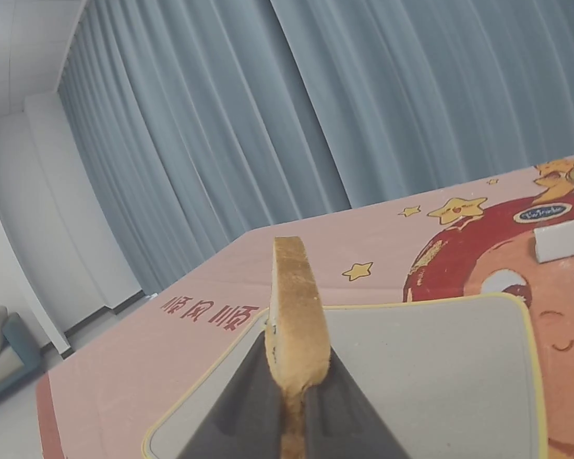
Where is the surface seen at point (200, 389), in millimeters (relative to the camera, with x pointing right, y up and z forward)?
(-78, -146, 224)

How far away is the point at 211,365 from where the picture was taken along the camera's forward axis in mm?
255

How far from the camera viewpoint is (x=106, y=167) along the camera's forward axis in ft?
7.53

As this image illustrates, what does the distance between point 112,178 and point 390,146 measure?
2481 mm

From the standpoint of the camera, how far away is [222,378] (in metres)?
0.23

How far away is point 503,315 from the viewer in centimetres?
15.4

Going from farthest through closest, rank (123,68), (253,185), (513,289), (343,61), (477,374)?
(123,68)
(253,185)
(343,61)
(513,289)
(477,374)

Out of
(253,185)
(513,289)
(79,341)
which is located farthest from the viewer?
(79,341)

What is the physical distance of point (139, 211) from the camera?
2204mm

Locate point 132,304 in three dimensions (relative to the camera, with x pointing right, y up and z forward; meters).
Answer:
(-1.884, -0.966, 3.069)

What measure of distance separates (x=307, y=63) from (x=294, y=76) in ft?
0.29

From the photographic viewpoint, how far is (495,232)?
0.24 meters

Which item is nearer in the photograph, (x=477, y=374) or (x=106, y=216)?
(x=477, y=374)

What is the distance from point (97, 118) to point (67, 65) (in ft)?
3.23

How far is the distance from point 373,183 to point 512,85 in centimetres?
58.6

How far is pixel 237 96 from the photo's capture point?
1.13 meters

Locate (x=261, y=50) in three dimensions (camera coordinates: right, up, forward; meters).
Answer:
(-0.108, 0.721, 0.949)

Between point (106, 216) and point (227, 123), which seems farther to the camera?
point (106, 216)

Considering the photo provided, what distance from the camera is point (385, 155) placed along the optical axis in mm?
910

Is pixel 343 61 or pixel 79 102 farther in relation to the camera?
pixel 79 102

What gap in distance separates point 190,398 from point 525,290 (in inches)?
11.31

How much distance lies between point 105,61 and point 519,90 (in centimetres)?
257.3

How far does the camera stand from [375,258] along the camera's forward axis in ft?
1.06
